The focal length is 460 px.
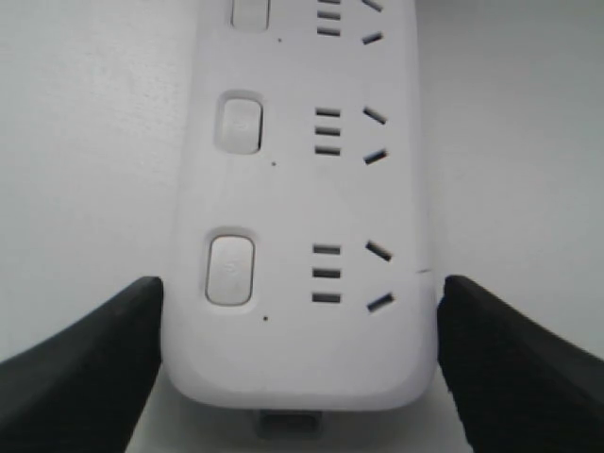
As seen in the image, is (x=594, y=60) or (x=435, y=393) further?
(x=594, y=60)

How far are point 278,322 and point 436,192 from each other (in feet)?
0.276

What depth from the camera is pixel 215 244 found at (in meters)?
0.116

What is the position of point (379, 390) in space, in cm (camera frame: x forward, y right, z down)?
(11.0, 1.9, 4.3)

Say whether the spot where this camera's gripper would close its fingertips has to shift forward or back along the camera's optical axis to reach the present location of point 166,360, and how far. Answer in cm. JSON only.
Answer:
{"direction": "back", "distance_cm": 4.3}

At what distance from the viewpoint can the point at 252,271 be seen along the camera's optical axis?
0.379 feet

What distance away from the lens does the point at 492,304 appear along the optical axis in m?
0.104

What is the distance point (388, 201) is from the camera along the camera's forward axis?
129 mm

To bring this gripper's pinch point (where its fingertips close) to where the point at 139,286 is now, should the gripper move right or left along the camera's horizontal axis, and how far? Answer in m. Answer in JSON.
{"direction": "left", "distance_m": 0.040}

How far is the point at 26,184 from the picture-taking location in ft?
0.492

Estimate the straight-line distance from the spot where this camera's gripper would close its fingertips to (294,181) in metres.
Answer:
0.039

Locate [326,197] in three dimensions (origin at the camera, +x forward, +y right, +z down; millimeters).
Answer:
(126, 7, -2)

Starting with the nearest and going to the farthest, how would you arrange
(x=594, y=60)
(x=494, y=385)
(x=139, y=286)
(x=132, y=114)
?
1. (x=494, y=385)
2. (x=139, y=286)
3. (x=132, y=114)
4. (x=594, y=60)

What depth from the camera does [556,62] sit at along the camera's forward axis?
193 millimetres

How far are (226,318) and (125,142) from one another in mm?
79

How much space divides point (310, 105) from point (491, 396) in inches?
3.60

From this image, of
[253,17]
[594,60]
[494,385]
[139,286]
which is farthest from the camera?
[594,60]

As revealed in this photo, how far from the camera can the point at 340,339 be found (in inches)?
4.43

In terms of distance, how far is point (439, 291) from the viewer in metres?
0.156

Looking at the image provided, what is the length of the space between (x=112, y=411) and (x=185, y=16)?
0.154 m

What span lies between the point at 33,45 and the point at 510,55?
182 millimetres

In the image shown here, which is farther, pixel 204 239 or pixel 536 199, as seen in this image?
pixel 536 199

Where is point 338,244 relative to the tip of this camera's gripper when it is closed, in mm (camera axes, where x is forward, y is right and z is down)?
(0, 8, -22)

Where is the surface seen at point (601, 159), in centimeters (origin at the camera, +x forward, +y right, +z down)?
(18.1, 11.6, -1.8)

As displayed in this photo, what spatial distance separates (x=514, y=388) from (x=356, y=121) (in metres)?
0.085

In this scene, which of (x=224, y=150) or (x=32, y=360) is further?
(x=224, y=150)

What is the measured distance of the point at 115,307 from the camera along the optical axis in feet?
0.329
